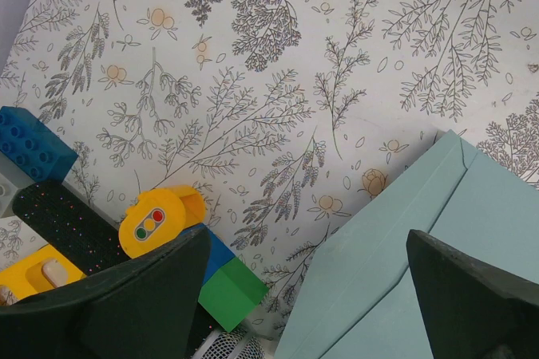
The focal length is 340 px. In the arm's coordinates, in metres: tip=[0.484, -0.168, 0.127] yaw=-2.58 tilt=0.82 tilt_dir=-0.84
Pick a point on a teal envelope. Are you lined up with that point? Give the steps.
Teal envelope: at (354, 341)
Spot straight below the gripper: (334, 209)
Error right in the picture ≈ 0.015 m
Error up in the picture ≈ -0.103 m
Picture right, in the arm's axes = (cos(yaw), sin(yaw)) = (cos(-2.58), sin(-2.58)) = (-0.846, -0.533)
Picture up, in the arm's axes = (-sin(yaw), cos(yaw)) = (0.533, -0.846)
Move = error right * picture right + error up * picture up = 0.015 * (-0.846, -0.533) + (-0.103) * (0.533, -0.846) = (-0.068, 0.079) m
New position = tip + move = (0.484, -0.168) + (-0.068, 0.079) = (0.416, -0.089) m
Length of the move = sqrt((-0.068)^2 + 0.079^2) = 0.104 m
Lined up (within 0.02 m)? 0.104 >= 0.02, so no
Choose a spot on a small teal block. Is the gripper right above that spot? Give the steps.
Small teal block: at (18, 133)
Spot straight below the gripper: (334, 209)
Error right in the picture ≈ -0.253 m
Error up in the picture ≈ 0.060 m
Picture right, in the arm's axes = (cos(yaw), sin(yaw)) = (cos(-2.58), sin(-2.58)) = (-0.846, -0.533)
Picture up, in the arm's axes = (-sin(yaw), cos(yaw)) = (0.533, -0.846)
Move = error right * picture right + error up * picture up = -0.253 * (-0.846, -0.533) + 0.060 * (0.533, -0.846) = (0.246, 0.084) m
New position = tip + move = (0.484, -0.168) + (0.246, 0.084) = (0.730, -0.084) m
Length of the move = sqrt(0.246^2 + 0.084^2) = 0.260 m
Lined up (within 0.02 m)? 0.260 >= 0.02, so no
